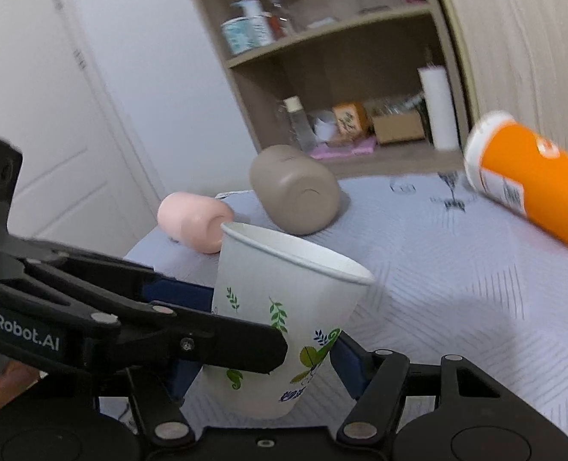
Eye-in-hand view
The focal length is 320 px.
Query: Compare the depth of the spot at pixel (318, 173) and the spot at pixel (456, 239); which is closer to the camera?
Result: The spot at pixel (456, 239)
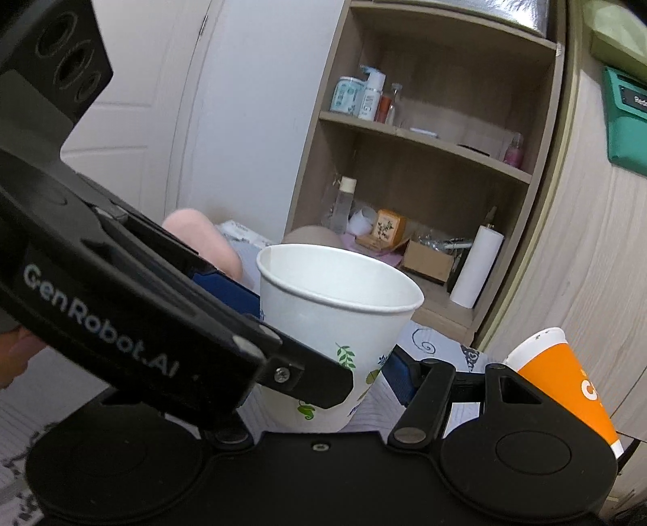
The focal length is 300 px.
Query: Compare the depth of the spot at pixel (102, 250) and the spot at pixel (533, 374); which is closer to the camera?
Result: The spot at pixel (102, 250)
